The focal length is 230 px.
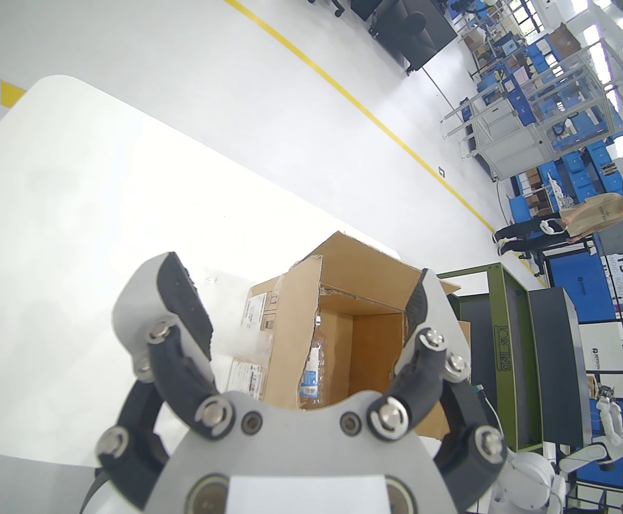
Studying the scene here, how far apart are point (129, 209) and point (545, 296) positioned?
1731mm

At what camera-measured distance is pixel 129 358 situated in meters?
0.35

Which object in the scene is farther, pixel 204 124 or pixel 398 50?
pixel 398 50

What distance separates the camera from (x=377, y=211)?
5.991ft

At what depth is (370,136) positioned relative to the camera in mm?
2020

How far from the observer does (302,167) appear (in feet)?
4.88

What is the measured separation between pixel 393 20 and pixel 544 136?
2519 mm

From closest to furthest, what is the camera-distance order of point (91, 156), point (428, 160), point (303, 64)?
point (91, 156) < point (303, 64) < point (428, 160)

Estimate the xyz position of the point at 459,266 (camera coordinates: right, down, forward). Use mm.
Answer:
(1648, 74, 2402)

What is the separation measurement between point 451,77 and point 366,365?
5.23 meters

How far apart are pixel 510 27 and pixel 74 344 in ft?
22.20

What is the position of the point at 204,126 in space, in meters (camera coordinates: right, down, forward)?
(-0.507, -0.684, 1.164)

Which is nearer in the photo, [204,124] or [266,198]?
[266,198]

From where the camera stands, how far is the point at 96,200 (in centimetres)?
37.3

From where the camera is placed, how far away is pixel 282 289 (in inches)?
13.23

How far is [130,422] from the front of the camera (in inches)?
2.71

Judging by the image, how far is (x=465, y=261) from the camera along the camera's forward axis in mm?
2523

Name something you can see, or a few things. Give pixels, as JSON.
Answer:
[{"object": "bottle", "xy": [312, 363]}, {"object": "box", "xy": [286, 331]}]
